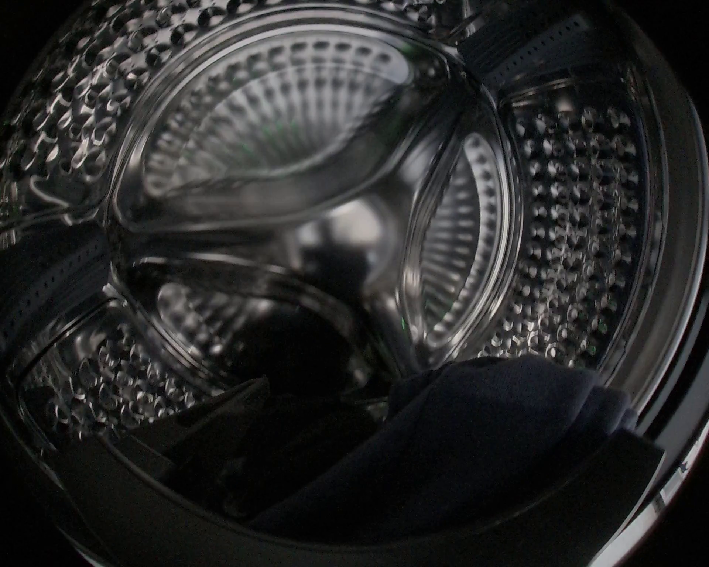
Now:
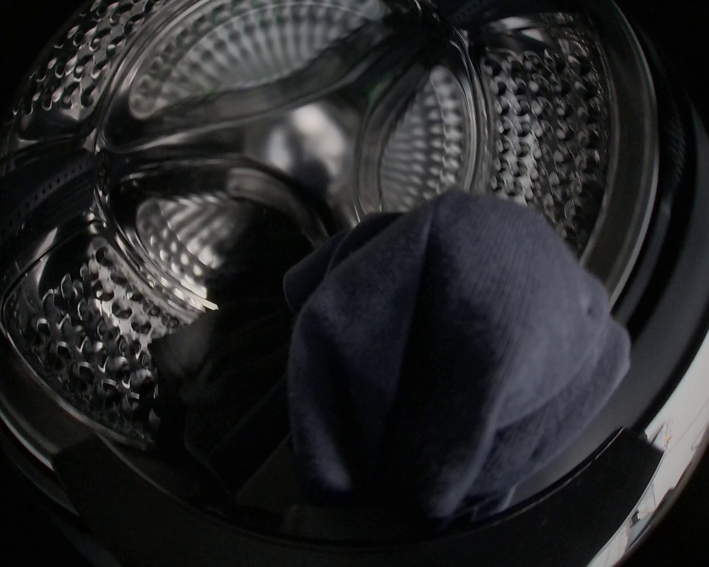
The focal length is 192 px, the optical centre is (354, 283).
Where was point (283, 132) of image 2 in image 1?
[318, 234]
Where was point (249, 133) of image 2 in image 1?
[281, 233]
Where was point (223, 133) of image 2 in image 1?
[251, 232]
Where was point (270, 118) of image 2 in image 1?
[305, 219]
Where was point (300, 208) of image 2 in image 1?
[337, 309]
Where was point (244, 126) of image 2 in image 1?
[276, 226]
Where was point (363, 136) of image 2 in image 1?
[405, 234]
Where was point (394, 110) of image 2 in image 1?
[436, 200]
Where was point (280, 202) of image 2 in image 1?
[315, 303]
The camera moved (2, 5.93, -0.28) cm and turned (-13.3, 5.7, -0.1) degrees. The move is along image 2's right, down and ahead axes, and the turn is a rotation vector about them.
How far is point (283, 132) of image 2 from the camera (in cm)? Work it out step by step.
Match in image 1: (318, 234)
Lens distortion: too large to triangulate
Depth ≈ 13.2 cm
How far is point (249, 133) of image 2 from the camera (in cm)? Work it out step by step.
Match in image 1: (281, 233)
Lens distortion: too large to triangulate
Depth ≈ 12.5 cm
